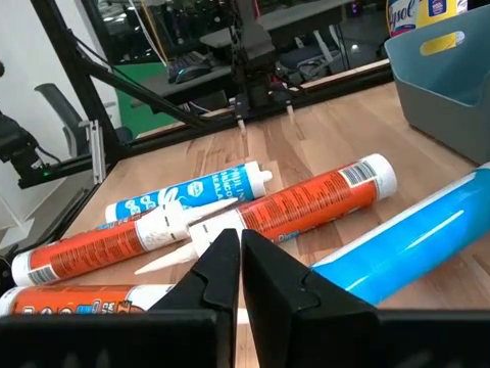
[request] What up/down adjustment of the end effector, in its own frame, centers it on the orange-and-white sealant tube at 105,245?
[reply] Go 0.158 m down.
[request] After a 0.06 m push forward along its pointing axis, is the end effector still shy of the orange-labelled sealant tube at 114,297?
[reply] yes
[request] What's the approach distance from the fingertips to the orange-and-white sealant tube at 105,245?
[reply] 0.260 m forward.
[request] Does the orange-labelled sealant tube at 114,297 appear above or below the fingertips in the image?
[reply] In the image, the orange-labelled sealant tube at 114,297 is below the fingertips.
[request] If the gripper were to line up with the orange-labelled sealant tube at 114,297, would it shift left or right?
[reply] The orange-labelled sealant tube at 114,297? left.
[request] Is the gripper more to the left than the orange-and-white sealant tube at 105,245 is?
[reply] no
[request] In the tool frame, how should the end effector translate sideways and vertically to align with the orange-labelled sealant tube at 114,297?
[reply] Go 0.097 m left and 0.143 m down.
